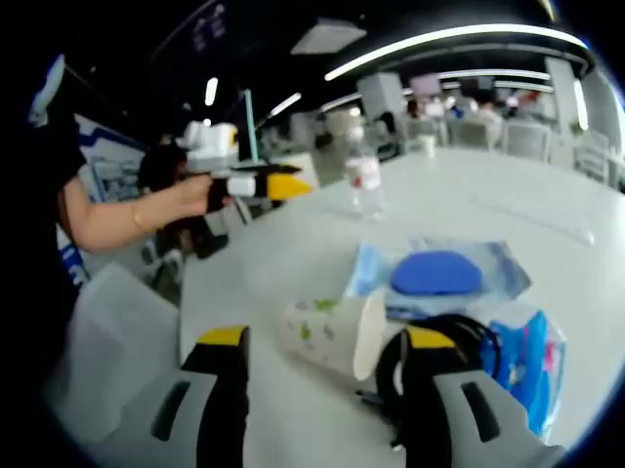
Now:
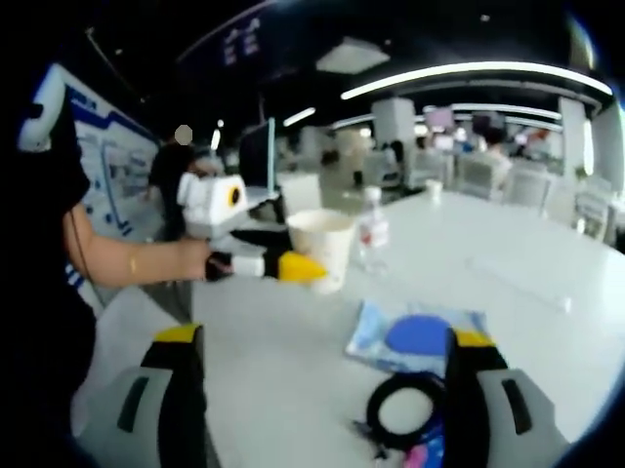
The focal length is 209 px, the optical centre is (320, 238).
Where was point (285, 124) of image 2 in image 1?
[273, 113]
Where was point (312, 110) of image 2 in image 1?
[298, 96]
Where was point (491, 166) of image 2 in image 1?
[485, 124]
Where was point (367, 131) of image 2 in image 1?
[357, 109]
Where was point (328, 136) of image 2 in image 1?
[318, 120]
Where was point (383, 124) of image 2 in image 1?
[370, 99]
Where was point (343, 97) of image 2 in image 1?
[327, 78]
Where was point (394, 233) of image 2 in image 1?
[389, 182]
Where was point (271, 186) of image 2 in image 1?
[255, 155]
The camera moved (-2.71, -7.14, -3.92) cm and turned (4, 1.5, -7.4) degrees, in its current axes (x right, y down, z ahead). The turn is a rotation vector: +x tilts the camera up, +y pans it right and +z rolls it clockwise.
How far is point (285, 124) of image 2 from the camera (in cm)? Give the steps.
Match in image 1: (273, 113)
Lens distortion: too large to triangulate
Depth by eye ≈ 512.1 cm
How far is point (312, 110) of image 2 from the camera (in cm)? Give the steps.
Match in image 1: (298, 96)
Lens distortion: too large to triangulate
Depth by eye ≈ 488.1 cm
